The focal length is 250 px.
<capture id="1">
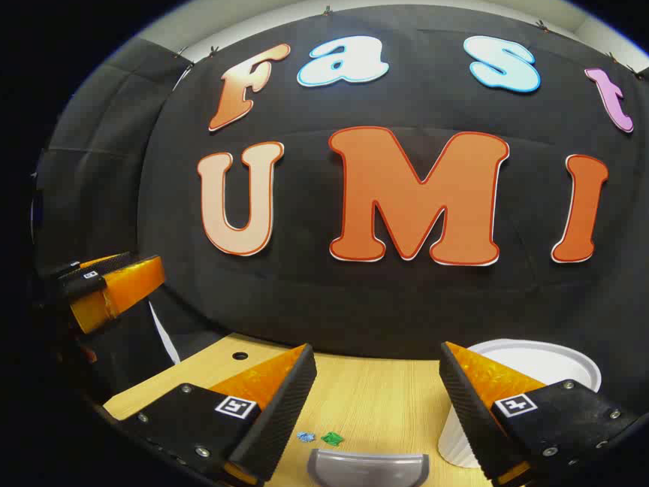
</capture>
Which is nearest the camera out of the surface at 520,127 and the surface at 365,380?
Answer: The surface at 520,127
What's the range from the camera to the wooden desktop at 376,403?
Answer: 42.8 centimetres
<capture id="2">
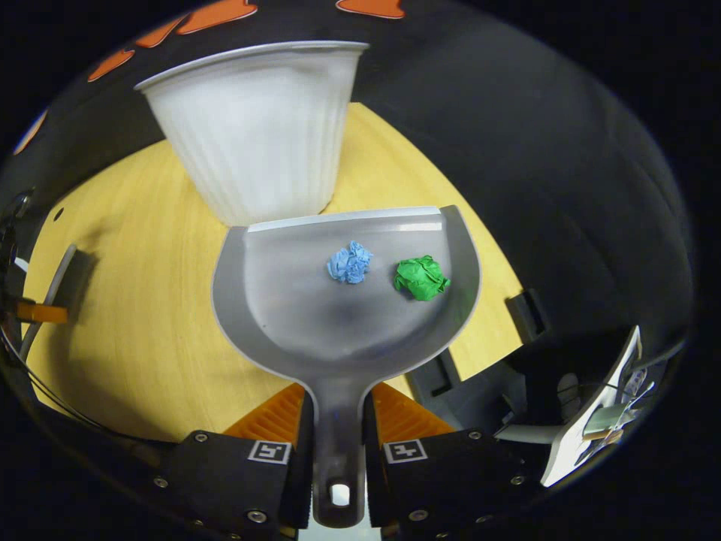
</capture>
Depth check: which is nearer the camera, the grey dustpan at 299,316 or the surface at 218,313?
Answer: The surface at 218,313
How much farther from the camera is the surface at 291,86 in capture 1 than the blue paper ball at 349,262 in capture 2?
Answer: 28.5 centimetres
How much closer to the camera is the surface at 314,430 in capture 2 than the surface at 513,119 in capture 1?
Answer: 25.9 centimetres
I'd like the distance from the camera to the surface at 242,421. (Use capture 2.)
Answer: 7.9 centimetres
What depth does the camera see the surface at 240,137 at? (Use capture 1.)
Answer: 51.0 centimetres
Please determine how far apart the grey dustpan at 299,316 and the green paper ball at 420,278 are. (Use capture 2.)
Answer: 9.2 centimetres
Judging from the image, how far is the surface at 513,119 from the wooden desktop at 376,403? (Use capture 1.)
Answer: 80.3 centimetres
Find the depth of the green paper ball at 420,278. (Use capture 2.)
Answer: 16.0 centimetres
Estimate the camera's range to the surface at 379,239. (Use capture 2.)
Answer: 18.7 centimetres
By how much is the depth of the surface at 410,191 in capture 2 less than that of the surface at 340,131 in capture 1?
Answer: 12.4 centimetres
